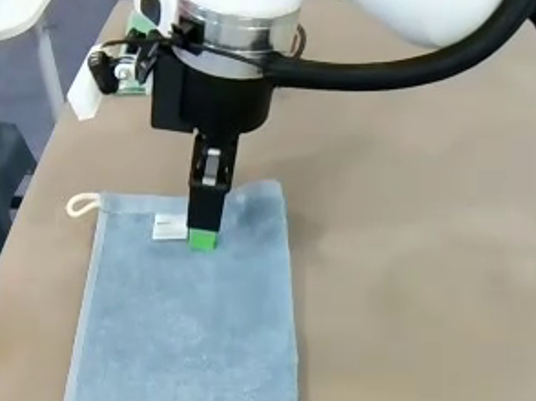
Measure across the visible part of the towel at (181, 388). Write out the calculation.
Physical size ≈ 17.6 cm
Edges: (68, 388), (296, 388)
Size in pixels = 296 - 68 = 228 px
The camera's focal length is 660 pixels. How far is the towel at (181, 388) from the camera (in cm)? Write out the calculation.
Distance = focal length × physical size / size in pixels = 660 × 17.6 / 228 = 50.9 cm
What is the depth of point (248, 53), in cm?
42.3
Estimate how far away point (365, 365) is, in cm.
50.9
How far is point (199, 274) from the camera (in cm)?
55.9
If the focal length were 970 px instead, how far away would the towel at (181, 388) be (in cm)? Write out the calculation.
Distance = focal length × physical size / size in pixels = 970 × 17.6 / 228 = 74.9 cm
